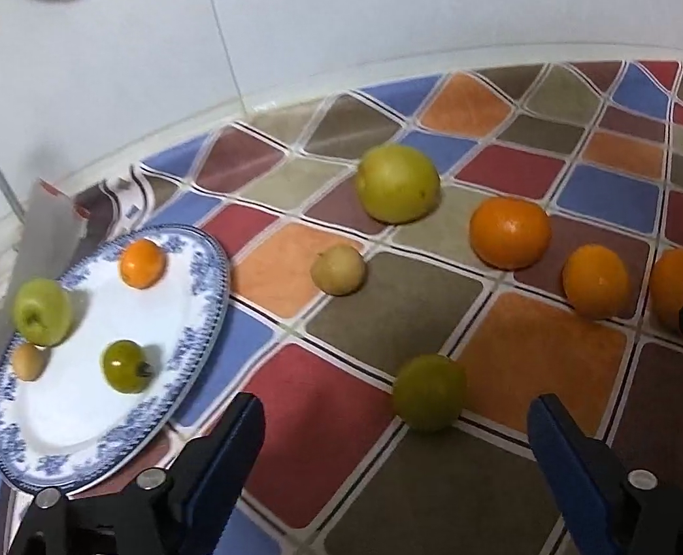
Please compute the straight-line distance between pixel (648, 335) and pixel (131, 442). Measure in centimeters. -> Roughly 25 centimeters.
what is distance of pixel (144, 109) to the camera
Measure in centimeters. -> Around 34 centimeters.
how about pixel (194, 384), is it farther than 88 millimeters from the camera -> yes
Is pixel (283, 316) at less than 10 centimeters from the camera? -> no
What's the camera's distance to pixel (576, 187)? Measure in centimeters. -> Close to 24 centimeters.
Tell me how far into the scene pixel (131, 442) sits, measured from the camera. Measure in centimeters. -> That's 16 centimeters.
